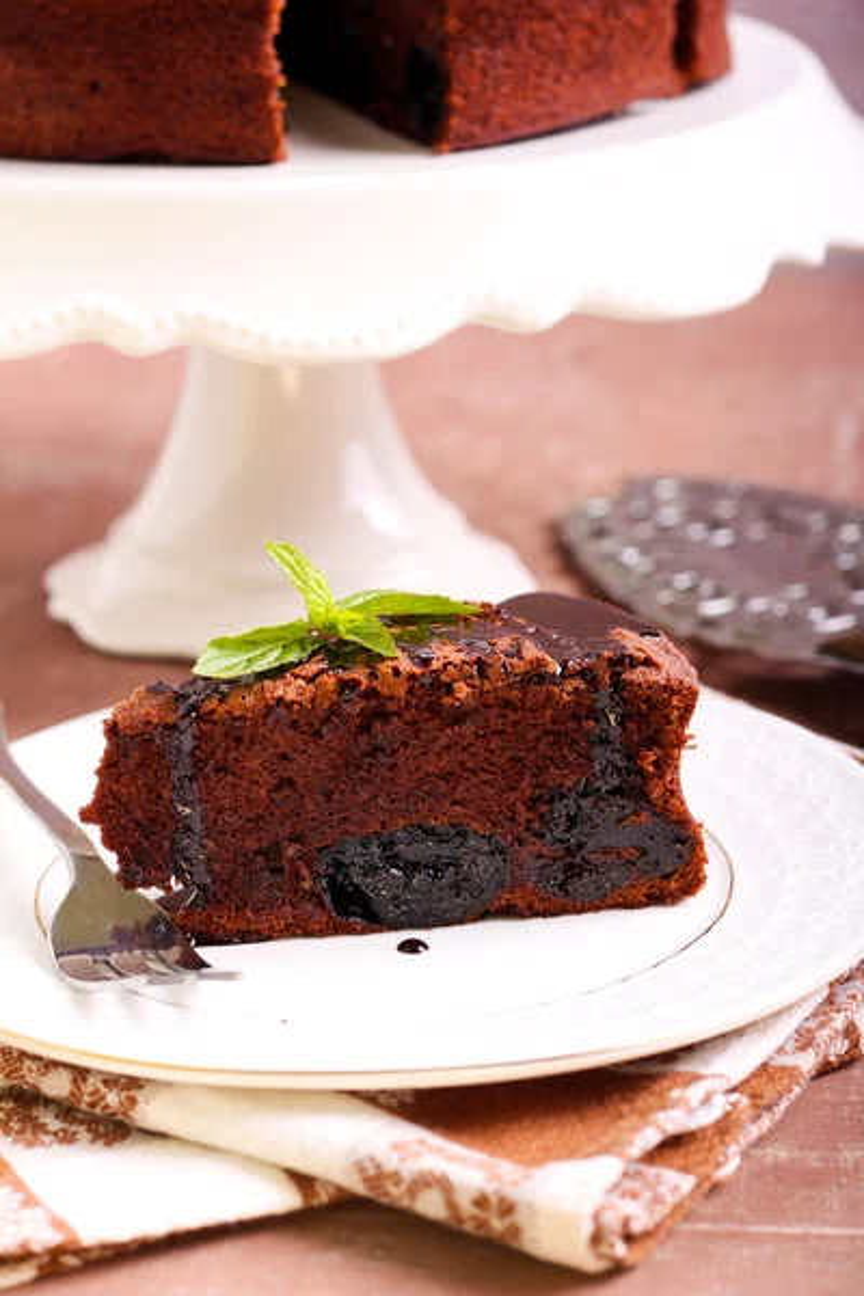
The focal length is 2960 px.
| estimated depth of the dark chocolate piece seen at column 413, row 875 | 0.518 meters |
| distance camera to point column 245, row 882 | 0.516 meters |
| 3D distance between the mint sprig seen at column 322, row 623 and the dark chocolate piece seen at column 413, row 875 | 0.047 meters |
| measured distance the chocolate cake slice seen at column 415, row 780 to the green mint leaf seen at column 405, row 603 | 0.032 meters |
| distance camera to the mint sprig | 0.516 meters |
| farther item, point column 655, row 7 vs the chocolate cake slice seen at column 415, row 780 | point column 655, row 7 |
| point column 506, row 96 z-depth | 0.626 meters |
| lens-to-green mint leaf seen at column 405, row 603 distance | 0.522 meters |
